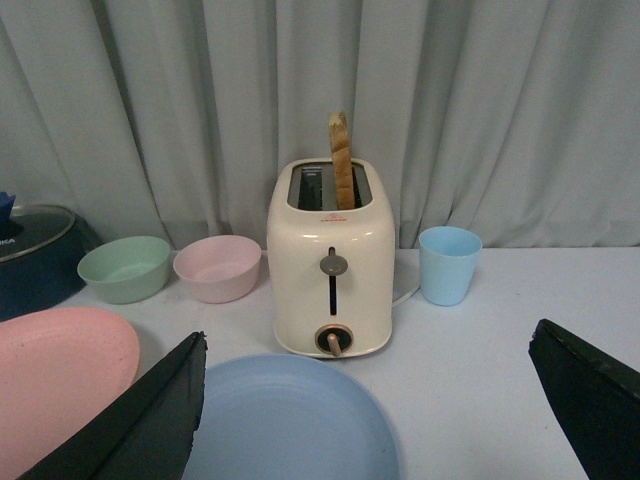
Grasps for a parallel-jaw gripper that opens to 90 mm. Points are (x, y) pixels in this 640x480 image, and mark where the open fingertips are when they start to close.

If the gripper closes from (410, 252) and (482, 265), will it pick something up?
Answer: Yes

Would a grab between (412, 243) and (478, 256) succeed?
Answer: No

